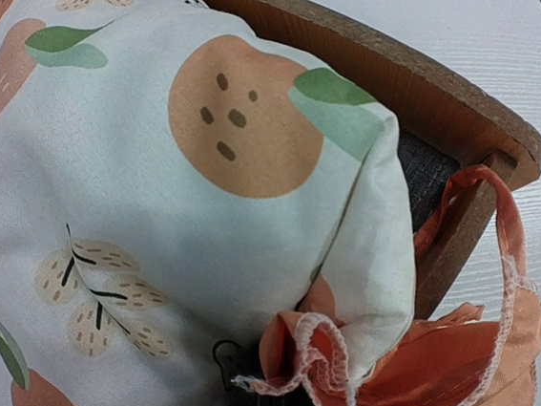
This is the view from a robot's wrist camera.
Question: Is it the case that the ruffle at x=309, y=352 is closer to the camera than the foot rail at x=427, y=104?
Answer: Yes.

